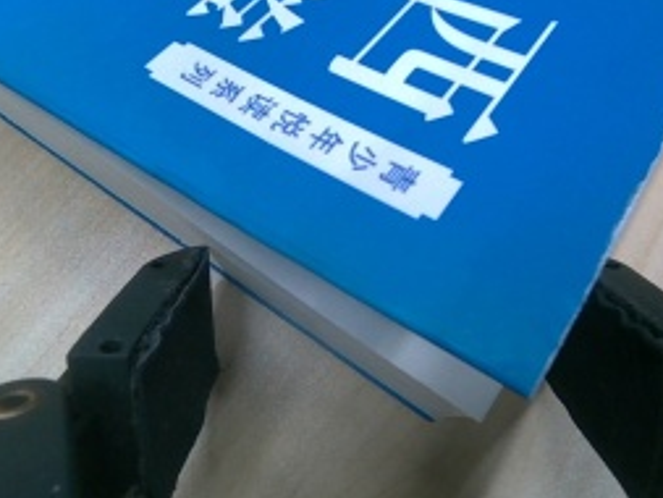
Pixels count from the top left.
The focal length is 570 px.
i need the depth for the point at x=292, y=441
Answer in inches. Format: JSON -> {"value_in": 4.3}
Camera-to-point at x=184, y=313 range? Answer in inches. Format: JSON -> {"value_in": 3.2}
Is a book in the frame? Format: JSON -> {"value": true}
